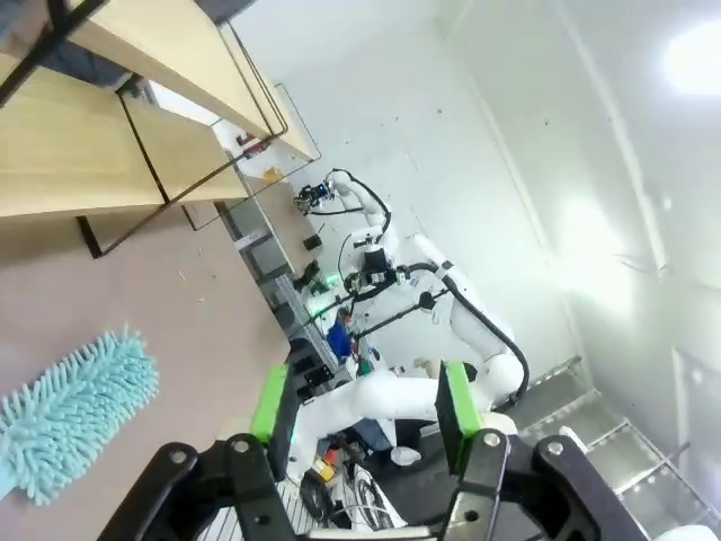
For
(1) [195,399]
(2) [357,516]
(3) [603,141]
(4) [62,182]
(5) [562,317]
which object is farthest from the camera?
(5) [562,317]

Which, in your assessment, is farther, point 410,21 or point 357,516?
point 410,21

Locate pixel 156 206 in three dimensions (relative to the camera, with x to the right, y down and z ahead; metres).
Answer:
(-0.281, -0.095, 0.507)

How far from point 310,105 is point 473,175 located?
154.5cm

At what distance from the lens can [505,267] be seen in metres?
3.587

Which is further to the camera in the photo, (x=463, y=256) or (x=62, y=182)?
(x=463, y=256)

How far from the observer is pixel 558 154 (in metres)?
2.520

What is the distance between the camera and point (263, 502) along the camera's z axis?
0.092 metres

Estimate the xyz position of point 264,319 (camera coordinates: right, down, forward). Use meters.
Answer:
(-0.269, 0.118, 1.108)

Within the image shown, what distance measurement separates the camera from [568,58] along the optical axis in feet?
5.978

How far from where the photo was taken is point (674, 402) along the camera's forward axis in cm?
224.0

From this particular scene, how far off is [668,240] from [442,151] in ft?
6.782

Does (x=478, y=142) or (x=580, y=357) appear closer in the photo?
(x=478, y=142)

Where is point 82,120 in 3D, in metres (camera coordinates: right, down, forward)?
(-0.336, -0.189, 0.388)

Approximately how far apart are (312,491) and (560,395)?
3.466 m

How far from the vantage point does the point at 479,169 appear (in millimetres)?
3390

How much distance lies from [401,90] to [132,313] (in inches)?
127.03

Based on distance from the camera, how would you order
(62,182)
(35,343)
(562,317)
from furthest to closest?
(562,317)
(35,343)
(62,182)

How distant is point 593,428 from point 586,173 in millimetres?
2322

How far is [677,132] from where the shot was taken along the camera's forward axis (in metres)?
1.343

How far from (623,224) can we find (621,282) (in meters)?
0.510

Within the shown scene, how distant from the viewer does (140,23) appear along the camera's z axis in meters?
0.196

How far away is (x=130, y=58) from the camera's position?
18.0 centimetres
